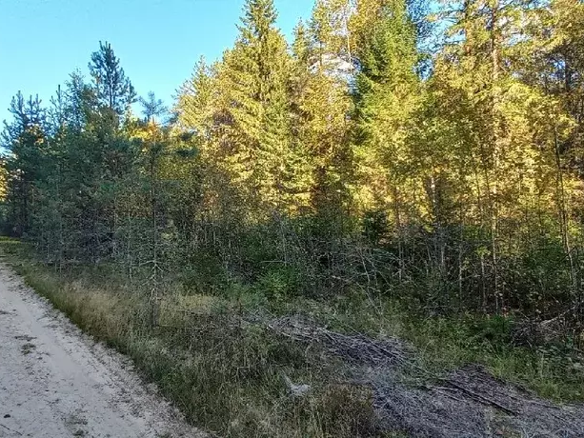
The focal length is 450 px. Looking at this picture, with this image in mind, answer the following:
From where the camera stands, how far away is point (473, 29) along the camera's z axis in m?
9.83

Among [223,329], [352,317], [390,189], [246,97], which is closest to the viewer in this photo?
[223,329]

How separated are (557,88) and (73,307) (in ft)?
47.9

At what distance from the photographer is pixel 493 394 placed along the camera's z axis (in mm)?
5080

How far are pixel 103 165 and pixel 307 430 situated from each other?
10707 millimetres

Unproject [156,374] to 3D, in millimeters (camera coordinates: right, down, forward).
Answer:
(-1559, 1787, 5018)

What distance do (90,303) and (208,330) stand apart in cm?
304

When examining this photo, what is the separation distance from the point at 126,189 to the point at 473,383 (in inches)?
309

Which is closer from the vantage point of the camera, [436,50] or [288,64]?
[436,50]

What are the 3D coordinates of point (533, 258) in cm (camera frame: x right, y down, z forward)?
(423, 70, 846)

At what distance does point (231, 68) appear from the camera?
2093 centimetres

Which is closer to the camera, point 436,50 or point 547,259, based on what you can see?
point 547,259

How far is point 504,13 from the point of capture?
9870 mm

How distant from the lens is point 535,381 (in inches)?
233

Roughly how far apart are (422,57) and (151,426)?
2012 cm

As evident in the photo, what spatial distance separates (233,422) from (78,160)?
1144 centimetres

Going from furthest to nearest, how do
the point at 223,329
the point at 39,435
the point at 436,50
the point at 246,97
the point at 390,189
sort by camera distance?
the point at 246,97 > the point at 436,50 > the point at 390,189 > the point at 223,329 > the point at 39,435

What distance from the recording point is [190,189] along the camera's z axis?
11650 mm

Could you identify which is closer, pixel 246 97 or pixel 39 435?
pixel 39 435

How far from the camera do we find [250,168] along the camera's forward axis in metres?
18.7

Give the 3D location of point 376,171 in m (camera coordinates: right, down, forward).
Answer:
(2.19, -1.25, 12.21)

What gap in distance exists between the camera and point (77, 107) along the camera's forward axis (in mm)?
14402

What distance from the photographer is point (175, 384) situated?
4697mm
